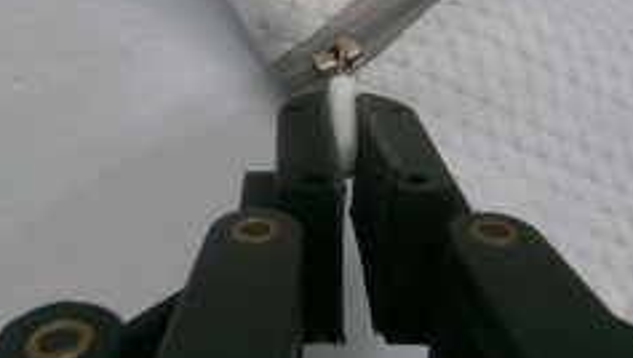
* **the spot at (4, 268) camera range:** 4.0 inches.
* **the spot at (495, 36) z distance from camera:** 5.5 inches.
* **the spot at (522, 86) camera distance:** 5.5 inches.
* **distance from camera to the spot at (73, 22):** 4.5 inches.
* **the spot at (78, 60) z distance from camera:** 4.4 inches.
